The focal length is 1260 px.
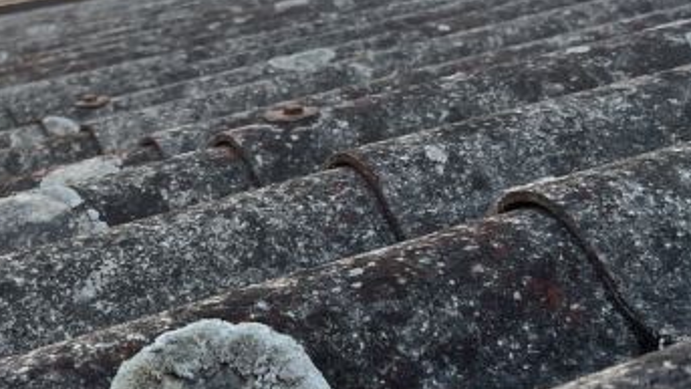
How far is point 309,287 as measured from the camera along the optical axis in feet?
5.52

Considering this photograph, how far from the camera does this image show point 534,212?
1866 mm

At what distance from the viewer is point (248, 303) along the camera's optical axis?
1655 mm

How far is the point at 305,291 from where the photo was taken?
167cm

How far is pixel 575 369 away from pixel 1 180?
6.50 feet

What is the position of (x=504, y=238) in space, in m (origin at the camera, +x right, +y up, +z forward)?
(0.22, -0.06, 1.79)

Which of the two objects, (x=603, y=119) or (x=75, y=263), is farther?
(x=603, y=119)

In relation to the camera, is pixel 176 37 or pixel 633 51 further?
pixel 176 37

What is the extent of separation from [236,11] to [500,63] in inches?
144

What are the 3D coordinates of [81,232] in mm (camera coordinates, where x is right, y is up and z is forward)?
(-541, -79, 2546)

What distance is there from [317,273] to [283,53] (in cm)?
348

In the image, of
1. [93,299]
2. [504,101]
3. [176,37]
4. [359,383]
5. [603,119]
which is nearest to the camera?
[359,383]

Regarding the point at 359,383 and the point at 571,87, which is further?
the point at 571,87

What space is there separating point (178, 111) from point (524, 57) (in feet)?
3.51

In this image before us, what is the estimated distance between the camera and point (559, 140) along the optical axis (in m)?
2.52

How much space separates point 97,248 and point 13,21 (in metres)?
7.83

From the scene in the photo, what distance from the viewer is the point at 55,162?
3.54 m

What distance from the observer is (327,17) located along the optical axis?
622 cm

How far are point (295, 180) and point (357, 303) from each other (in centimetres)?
73

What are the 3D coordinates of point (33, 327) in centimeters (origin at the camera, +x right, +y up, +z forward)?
(-50, -21, 196)

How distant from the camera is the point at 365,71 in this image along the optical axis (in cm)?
428

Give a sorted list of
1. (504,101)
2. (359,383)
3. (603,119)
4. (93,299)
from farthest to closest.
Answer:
(504,101) > (603,119) > (93,299) > (359,383)

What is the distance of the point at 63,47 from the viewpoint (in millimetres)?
6924
